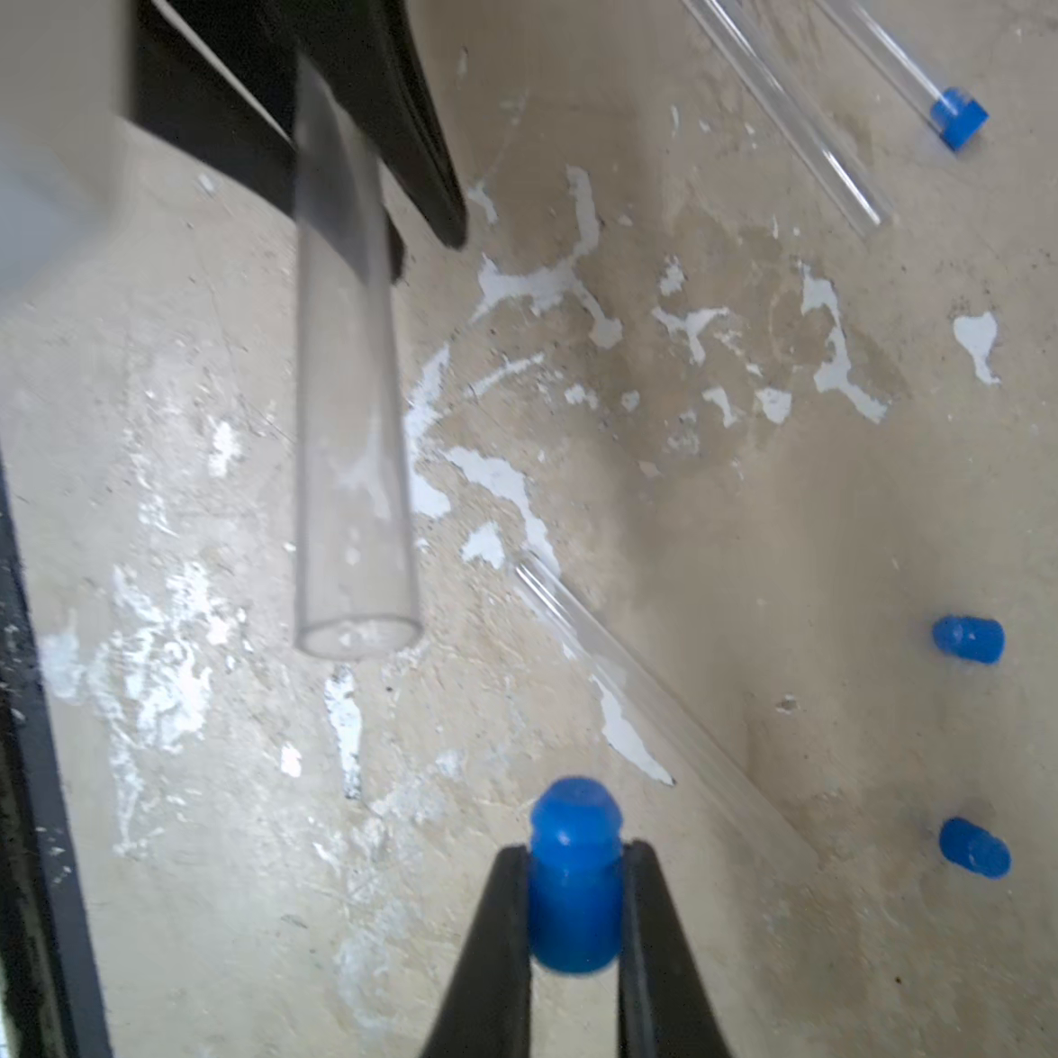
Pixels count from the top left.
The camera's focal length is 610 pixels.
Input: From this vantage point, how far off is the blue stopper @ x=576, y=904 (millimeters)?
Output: Approximately 84 mm.
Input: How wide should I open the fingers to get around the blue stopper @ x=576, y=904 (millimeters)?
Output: Approximately 13 mm.
